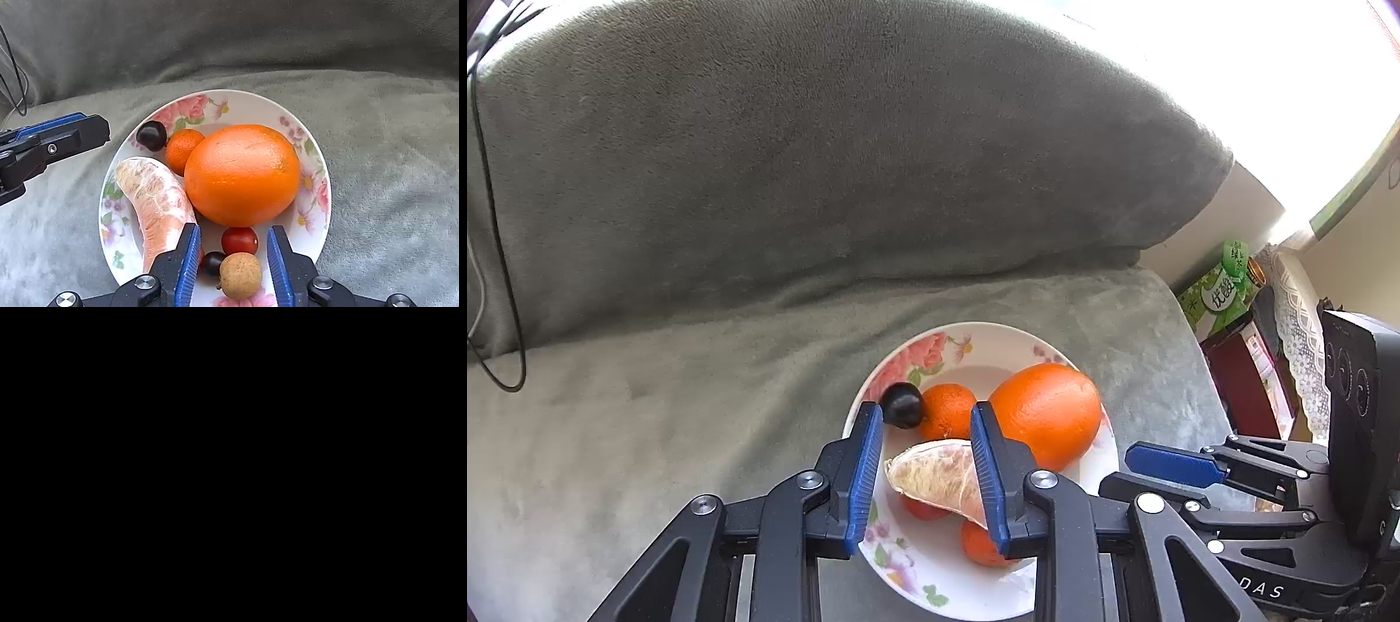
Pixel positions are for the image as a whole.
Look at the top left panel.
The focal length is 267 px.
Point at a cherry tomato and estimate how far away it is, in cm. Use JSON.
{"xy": [239, 240], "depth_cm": 17.1}
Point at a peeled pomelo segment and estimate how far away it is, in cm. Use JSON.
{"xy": [156, 199], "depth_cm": 16.2}
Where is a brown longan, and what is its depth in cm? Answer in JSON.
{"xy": [241, 275], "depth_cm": 14.6}
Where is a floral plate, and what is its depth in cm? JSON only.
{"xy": [309, 151], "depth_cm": 17.3}
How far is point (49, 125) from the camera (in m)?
0.140
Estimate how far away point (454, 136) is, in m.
0.164
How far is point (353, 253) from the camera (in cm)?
16.4
